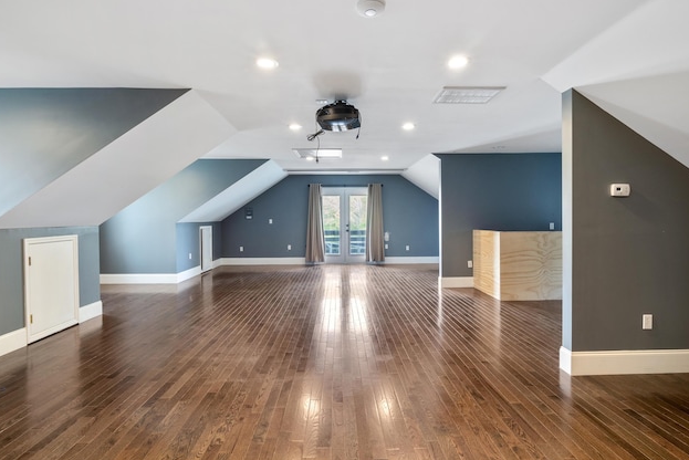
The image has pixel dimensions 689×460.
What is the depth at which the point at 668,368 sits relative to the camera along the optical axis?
3.04 m

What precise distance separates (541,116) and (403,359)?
3.26 meters

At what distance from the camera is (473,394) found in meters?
2.68

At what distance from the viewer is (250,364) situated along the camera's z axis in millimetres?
3253

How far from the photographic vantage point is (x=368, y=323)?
14.8ft

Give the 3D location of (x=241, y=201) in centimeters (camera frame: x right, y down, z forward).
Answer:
(-268, -74, 947)

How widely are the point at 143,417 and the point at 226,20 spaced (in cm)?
257

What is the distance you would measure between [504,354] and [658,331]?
47.9 inches

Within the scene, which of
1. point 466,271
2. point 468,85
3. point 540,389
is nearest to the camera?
point 540,389

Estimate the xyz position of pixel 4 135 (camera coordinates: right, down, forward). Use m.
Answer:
(-3.09, -0.86, 3.29)

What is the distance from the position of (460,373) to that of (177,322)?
348 cm

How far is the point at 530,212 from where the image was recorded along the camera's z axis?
22.5 feet

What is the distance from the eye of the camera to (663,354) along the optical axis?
304cm

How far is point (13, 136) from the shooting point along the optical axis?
3.28 m

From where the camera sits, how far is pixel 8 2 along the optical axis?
1975mm

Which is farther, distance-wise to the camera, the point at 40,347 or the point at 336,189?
the point at 336,189

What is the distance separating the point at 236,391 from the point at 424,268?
7.40m

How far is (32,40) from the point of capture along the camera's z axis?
2376 mm

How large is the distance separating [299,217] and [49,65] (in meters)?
7.85

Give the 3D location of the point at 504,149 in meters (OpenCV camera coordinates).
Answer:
(2.81, -1.41, 6.41)

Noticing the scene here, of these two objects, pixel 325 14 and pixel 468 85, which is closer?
pixel 325 14

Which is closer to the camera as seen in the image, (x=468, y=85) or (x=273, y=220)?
(x=468, y=85)

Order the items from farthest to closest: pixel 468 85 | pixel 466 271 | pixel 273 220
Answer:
pixel 273 220, pixel 466 271, pixel 468 85
